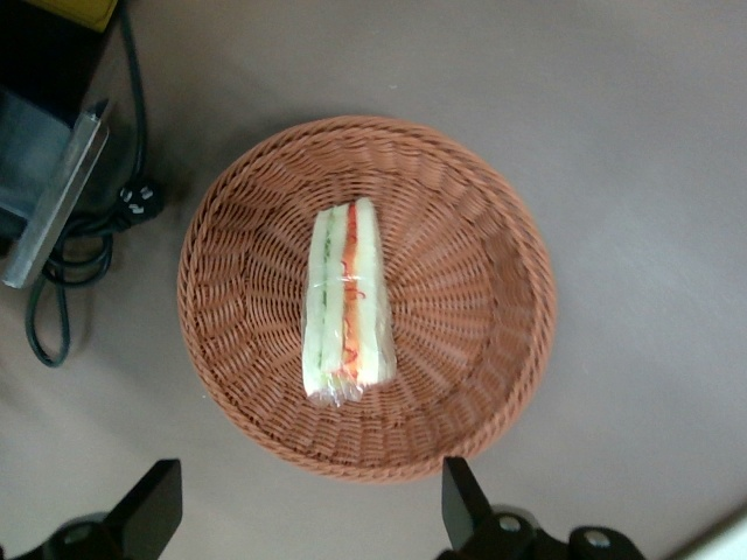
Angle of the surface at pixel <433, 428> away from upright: 30 degrees
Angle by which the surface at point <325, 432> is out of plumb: 35 degrees
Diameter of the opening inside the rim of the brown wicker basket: 27 centimeters
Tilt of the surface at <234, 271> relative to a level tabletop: 57 degrees
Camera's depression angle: 75 degrees
